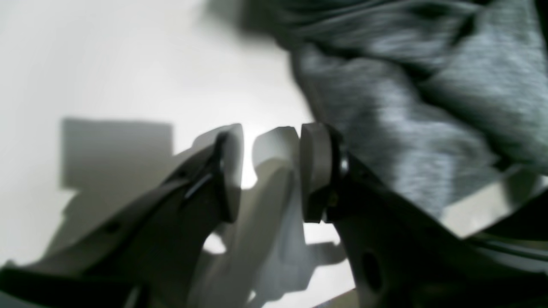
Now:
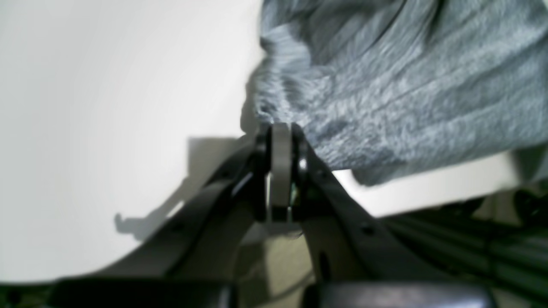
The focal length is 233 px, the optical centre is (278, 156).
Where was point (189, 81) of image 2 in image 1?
[87, 66]
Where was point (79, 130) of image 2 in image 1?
out of view
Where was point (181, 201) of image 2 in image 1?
hidden
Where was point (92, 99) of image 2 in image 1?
out of view
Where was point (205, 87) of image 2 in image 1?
[121, 80]
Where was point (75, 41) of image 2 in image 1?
out of view
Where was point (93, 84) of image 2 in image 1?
out of view
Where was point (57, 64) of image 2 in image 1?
out of view
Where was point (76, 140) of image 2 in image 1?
out of view
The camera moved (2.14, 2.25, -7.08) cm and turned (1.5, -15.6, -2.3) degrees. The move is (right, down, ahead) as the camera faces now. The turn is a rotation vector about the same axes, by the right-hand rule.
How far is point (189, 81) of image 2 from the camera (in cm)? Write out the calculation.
Same point in image 1: (87, 66)
Lens distortion: small
Without the rotation = (87, 66) rotated by (-1.5, 15.6, 2.3) degrees = (179, 81)
Parallax in x = 179 − 189 = -10 px
Pixels from centre = 179 − 278 = -99 px
Depth = (focal length × move right − pixels from centre × move ahead) / parallax = (233 × 2.14 − (-99) × (-7.08)) / (-10) = (498.62 − 700.92) / (-10) = -202.3 / (-10) = 20.2 cm
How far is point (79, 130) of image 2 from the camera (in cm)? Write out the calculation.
Same point in image 1: out of view, so can't triangulate
Estimated depth ≈ 18.9 cm
